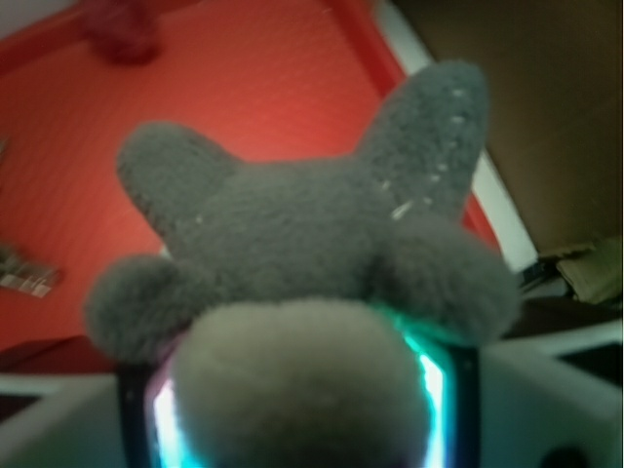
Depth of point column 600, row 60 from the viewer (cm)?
Depth: 13.7 centimeters.

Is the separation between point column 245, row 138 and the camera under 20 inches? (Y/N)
Y.

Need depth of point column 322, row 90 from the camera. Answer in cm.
Its depth is about 21.5 centimeters.

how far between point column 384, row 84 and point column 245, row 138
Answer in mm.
About 102 millimeters.

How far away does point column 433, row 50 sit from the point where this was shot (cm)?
22.6 centimeters, roughly.

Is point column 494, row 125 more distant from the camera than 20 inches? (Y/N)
N.

